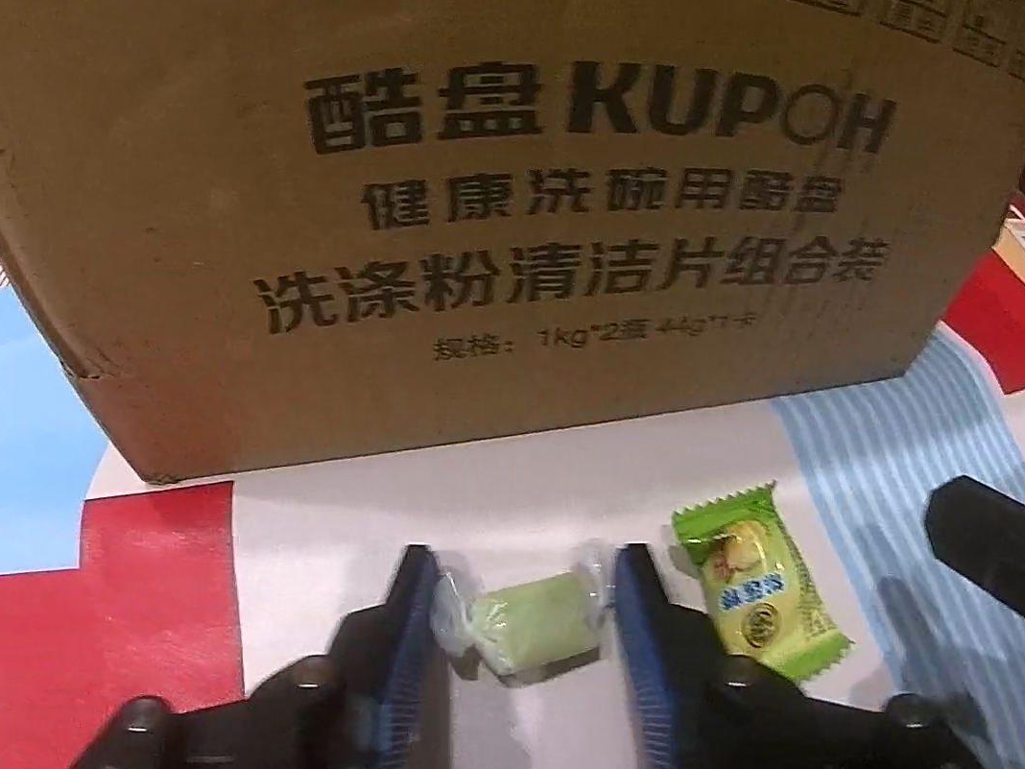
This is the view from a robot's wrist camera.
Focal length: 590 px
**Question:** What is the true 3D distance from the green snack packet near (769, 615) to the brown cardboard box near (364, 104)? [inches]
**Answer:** 4.6 in

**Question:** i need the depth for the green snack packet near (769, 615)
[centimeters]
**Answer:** 10.9 cm

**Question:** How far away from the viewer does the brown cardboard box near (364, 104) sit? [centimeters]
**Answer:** 7.2 cm

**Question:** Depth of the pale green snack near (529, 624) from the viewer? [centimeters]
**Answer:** 10.8 cm

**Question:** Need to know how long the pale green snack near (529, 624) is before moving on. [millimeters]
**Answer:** 24 mm

